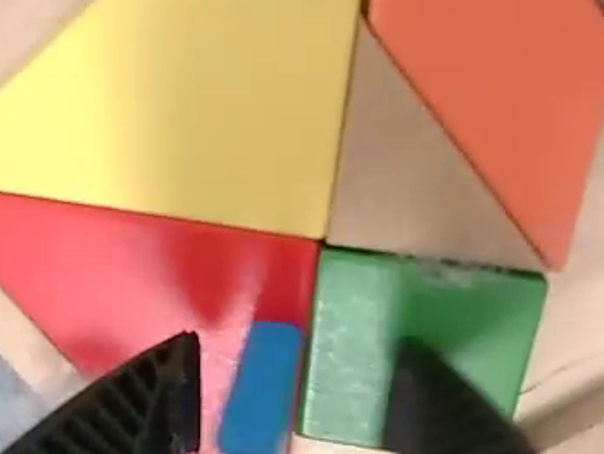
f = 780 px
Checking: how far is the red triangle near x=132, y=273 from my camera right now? It's 12.8cm away.
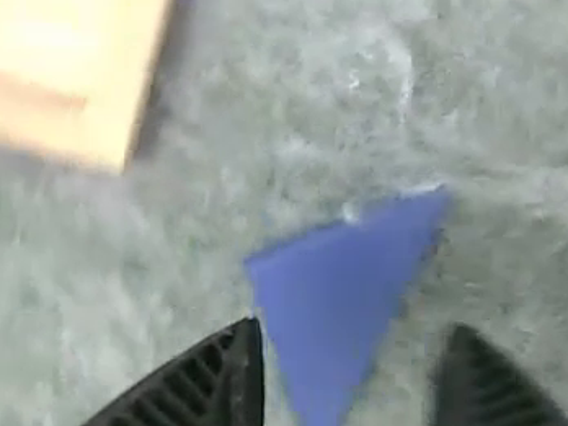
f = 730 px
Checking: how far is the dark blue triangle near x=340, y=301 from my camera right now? It's 16.0cm away.
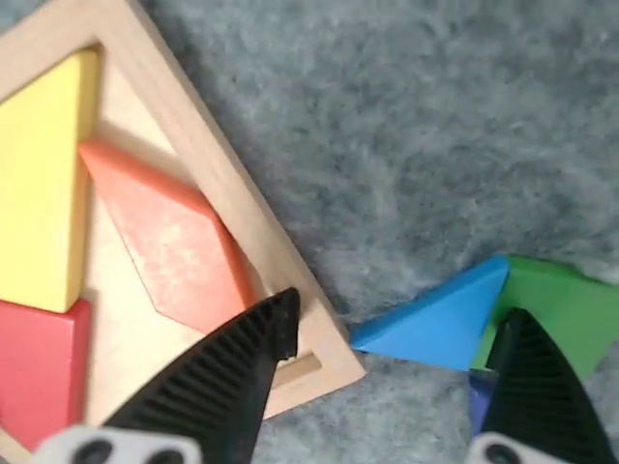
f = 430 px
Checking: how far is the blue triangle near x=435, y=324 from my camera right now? It's 12.0cm away.
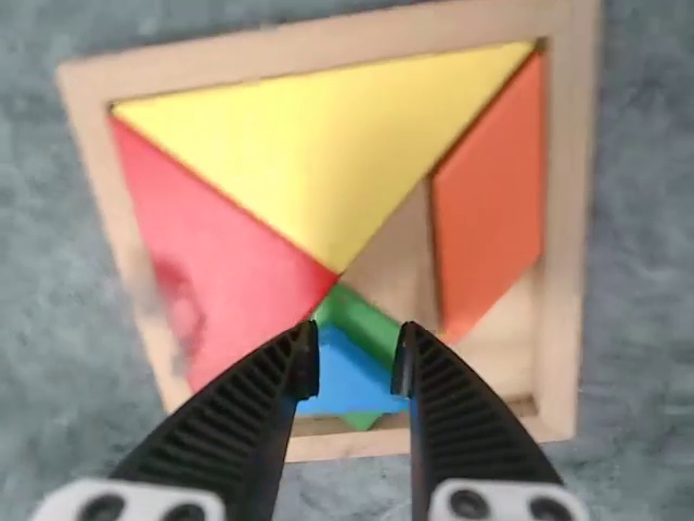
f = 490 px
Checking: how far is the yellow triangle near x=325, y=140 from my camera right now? It's 11.5cm away.
